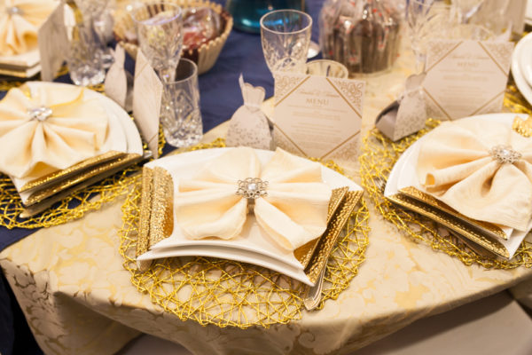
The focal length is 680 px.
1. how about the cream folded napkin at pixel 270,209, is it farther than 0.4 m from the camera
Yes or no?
Yes.
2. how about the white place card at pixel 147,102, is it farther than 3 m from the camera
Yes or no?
No.
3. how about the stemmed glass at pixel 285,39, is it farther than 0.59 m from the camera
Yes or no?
Yes.
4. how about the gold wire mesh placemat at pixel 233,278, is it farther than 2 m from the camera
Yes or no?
No.
